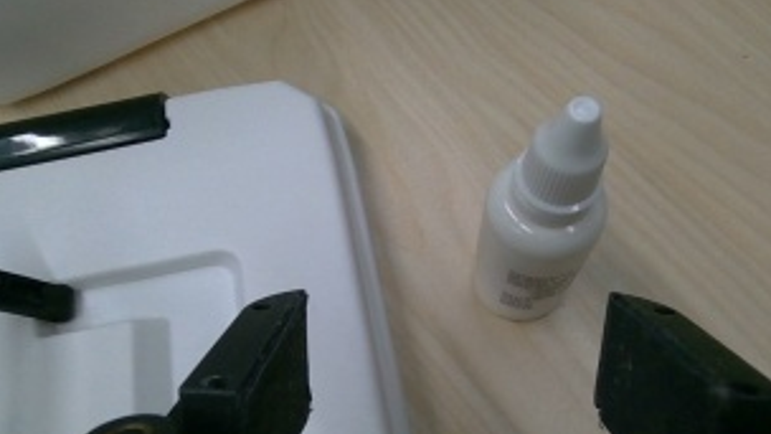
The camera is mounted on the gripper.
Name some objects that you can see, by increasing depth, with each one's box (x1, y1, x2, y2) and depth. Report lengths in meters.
1. white plastic lid: [520, 96, 609, 208]; 0.114 m
2. white dropper bottle: [474, 96, 609, 320]; 0.127 m

